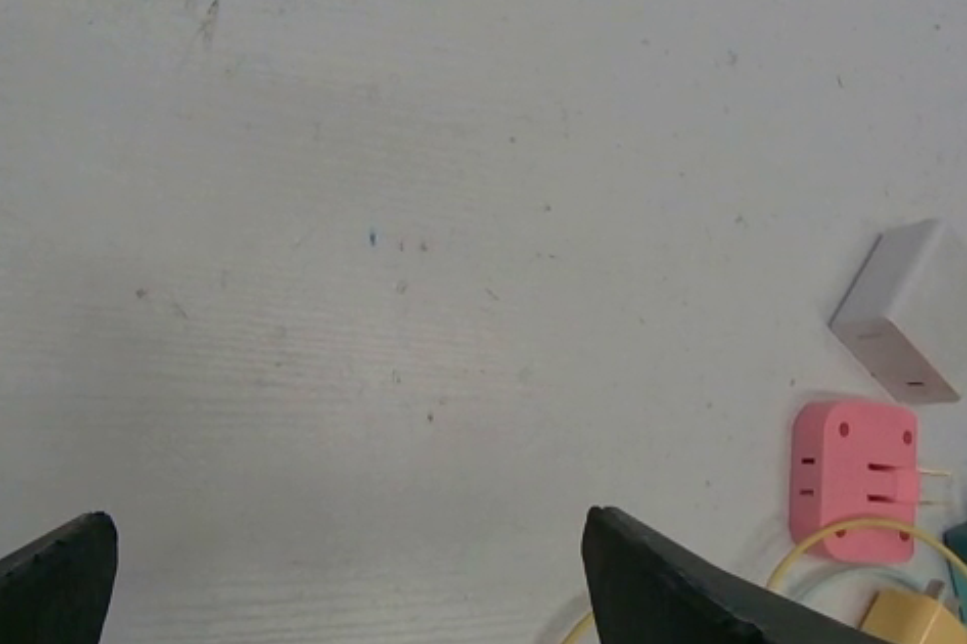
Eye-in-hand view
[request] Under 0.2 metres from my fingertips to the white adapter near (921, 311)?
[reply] Nope.
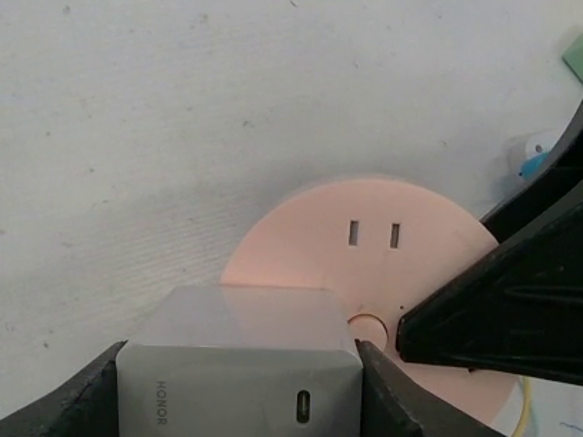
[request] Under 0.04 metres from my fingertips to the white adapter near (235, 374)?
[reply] Yep.
